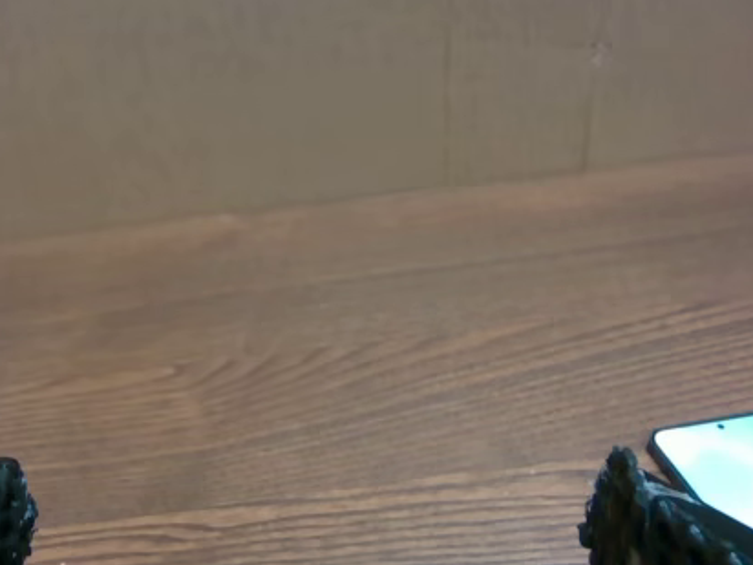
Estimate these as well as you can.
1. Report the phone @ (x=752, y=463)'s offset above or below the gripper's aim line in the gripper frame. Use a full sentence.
The TCP, moving up or down in the end effector's frame to center on the phone @ (x=752, y=463), needs to go 5.0 in down.
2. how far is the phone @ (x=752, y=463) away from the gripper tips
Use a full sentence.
The phone @ (x=752, y=463) sits 10.9 in from the gripper's fingertips.
